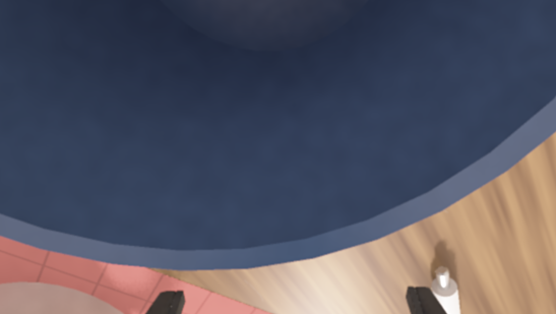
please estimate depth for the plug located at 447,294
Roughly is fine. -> 16 centimeters
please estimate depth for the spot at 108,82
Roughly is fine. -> 7 centimeters
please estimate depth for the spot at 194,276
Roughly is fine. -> 17 centimeters
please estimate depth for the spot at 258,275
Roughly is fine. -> 17 centimeters
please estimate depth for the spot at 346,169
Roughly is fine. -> 5 centimeters
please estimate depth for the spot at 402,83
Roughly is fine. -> 5 centimeters
